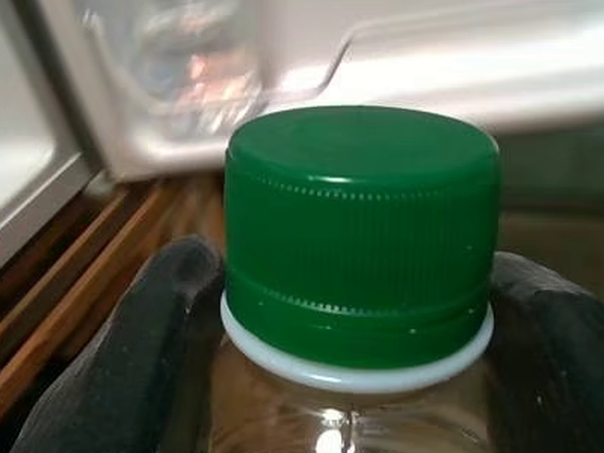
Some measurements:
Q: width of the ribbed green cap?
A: approximately 1.2 inches
